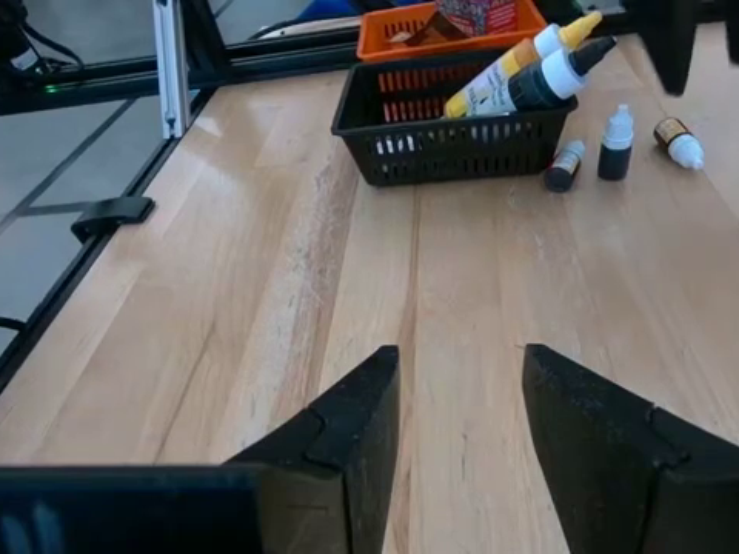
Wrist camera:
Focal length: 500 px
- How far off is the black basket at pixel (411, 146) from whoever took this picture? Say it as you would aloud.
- thirty-three centimetres
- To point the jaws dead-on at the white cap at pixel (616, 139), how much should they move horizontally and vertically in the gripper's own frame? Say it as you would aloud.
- right twelve centimetres and up three centimetres
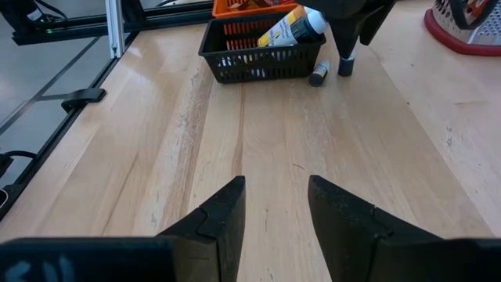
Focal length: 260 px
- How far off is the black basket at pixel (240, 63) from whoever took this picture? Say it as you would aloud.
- thirty-three centimetres
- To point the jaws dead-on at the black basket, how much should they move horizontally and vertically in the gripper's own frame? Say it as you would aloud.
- left three centimetres and up four centimetres
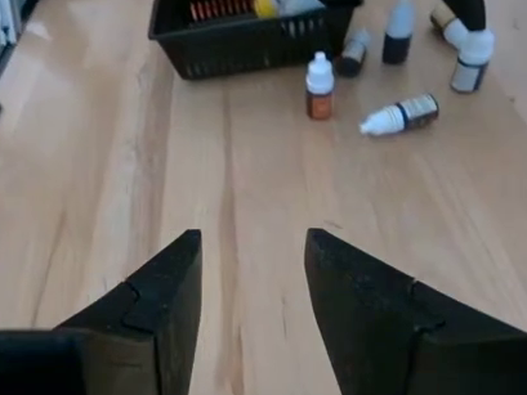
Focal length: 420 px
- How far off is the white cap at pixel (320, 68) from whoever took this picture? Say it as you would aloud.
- twenty-seven centimetres
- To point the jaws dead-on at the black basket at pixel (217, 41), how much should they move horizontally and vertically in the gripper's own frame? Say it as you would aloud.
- left one centimetre and up four centimetres
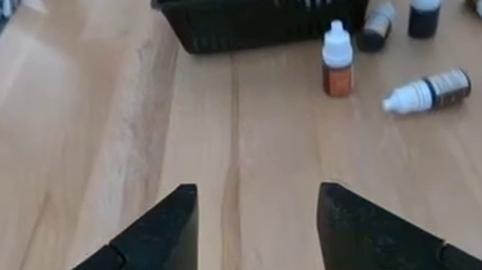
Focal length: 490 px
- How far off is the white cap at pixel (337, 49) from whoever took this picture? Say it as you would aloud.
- twenty-nine centimetres
